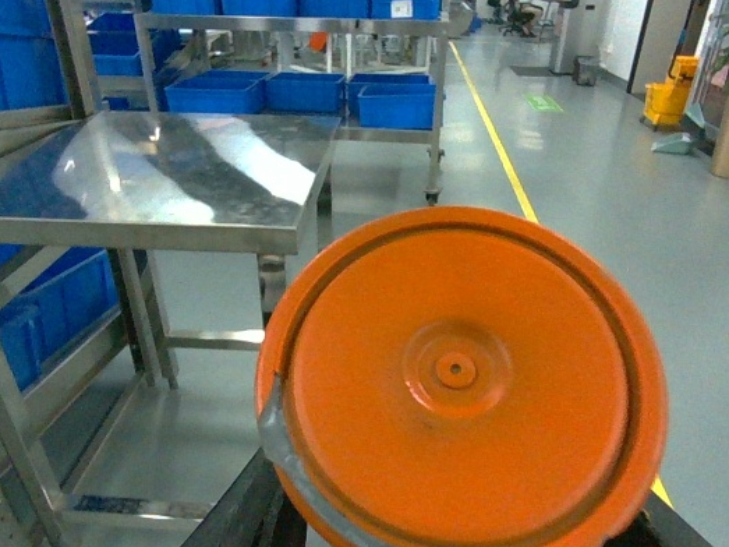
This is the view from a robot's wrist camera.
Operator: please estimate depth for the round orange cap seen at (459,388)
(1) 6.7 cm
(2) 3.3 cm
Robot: (1)
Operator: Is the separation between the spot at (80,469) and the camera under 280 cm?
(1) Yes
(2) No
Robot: (1)
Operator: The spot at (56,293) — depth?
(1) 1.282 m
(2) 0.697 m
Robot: (1)
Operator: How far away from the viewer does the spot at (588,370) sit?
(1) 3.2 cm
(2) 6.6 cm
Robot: (2)
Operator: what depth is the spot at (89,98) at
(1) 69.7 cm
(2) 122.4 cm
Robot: (2)
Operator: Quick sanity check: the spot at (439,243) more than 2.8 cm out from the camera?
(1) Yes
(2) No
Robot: (1)
